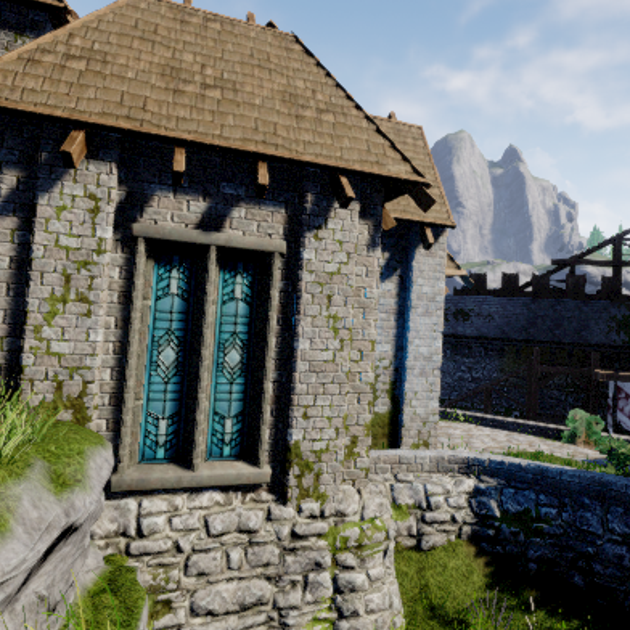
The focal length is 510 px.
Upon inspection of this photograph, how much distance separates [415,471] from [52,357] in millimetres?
7253

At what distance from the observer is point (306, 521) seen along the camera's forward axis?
852cm

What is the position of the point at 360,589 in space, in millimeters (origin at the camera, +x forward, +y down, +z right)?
(8566, 4473, 781)

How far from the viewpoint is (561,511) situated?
986 centimetres

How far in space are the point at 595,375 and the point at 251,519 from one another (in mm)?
22787

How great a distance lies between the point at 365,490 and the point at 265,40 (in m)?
8.64

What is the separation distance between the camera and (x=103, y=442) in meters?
6.80

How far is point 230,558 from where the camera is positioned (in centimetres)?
806

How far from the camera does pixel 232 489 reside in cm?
849

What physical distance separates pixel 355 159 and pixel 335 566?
6770 millimetres

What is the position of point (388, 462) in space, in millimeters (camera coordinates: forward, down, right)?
(10811, 3068, 1566)

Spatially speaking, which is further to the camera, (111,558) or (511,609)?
(511,609)

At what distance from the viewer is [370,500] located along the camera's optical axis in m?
8.98

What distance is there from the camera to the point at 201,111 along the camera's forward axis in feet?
26.8

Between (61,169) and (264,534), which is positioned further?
(264,534)

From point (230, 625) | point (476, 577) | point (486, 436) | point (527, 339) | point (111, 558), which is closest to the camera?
point (111, 558)

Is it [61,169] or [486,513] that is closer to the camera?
[61,169]

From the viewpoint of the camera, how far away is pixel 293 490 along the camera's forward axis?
8564 mm

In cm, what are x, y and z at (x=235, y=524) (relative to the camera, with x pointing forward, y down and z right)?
(819, 321, -119)

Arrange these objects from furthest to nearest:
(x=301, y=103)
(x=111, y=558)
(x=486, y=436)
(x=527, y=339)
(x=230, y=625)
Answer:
(x=527, y=339), (x=486, y=436), (x=301, y=103), (x=230, y=625), (x=111, y=558)

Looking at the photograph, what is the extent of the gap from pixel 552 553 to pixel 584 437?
8.56 meters

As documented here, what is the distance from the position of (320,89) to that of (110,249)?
4828 mm

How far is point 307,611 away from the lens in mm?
8345
